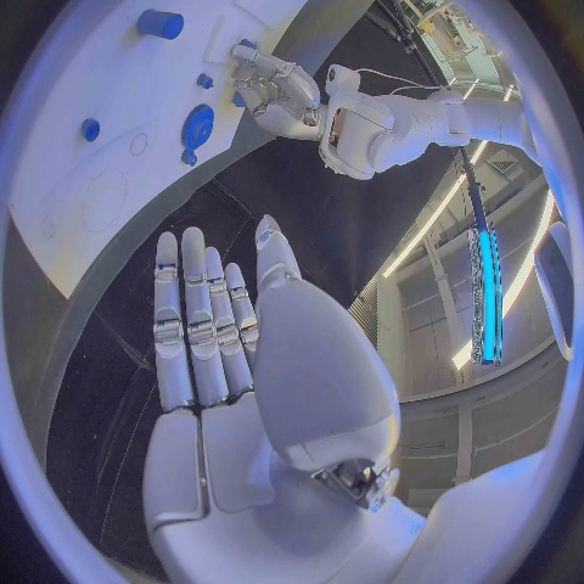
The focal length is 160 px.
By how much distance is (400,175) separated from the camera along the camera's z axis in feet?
2.696

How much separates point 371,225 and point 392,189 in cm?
25.3

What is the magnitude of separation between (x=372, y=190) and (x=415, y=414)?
193.8 centimetres

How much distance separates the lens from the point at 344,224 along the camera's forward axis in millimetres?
1020

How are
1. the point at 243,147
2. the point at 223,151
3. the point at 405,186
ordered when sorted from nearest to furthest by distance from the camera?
the point at 223,151
the point at 243,147
the point at 405,186

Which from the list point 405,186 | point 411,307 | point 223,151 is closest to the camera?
point 223,151

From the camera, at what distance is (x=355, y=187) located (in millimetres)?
895

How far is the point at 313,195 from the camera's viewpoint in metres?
0.923

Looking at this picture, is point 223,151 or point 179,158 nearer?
point 179,158

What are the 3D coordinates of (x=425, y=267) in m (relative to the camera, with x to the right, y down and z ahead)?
(2.675, -0.377, 2.480)

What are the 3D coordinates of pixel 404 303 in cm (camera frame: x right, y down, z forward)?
(223.1, 18.1, 262.5)

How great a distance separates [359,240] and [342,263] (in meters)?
0.185

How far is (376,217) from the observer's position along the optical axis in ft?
3.239

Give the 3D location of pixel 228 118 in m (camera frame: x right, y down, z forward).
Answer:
(-0.111, -0.266, 0.238)

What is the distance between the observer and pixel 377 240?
1.075 metres

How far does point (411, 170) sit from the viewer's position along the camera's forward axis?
0.793 metres

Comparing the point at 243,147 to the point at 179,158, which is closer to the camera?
the point at 179,158

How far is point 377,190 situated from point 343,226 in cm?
30.6

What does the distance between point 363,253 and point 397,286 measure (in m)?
2.141

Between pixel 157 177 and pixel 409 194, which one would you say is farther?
pixel 409 194

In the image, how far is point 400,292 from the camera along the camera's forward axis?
8.992ft

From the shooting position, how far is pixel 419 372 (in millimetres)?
1911

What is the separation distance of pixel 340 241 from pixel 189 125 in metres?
1.059
